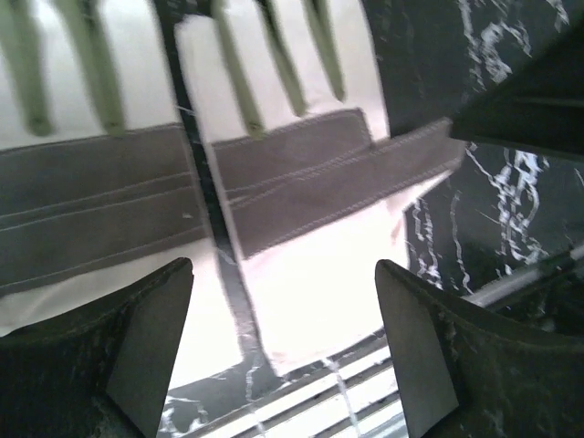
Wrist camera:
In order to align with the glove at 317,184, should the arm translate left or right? right
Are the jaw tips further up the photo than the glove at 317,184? no
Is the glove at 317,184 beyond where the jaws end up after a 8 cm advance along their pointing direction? yes
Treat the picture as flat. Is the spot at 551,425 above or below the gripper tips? below
